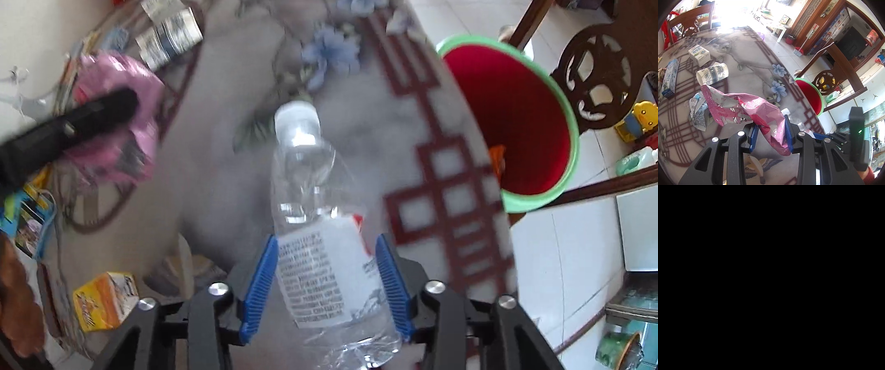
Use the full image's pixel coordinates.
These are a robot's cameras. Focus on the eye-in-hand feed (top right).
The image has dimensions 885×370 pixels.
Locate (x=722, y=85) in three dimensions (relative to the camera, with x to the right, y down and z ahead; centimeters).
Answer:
(-14.3, -3.1, 22.5)

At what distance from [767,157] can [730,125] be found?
12.3cm

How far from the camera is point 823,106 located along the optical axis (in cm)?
43.9

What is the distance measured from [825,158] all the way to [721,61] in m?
0.35

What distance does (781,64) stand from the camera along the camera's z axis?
353 mm

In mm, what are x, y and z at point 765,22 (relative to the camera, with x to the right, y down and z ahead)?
(-136, -1614, 1420)

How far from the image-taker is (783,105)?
26.5 centimetres

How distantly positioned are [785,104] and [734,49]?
0.30 meters

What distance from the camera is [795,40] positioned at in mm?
2006

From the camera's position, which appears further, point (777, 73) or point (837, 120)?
point (837, 120)

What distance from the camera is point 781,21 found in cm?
201.9

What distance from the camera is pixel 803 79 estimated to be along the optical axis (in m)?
0.49

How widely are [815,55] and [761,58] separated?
41.5 centimetres

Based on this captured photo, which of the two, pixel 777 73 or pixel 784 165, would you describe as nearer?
pixel 784 165

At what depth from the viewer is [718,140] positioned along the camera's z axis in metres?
0.06

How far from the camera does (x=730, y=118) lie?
0.338ft
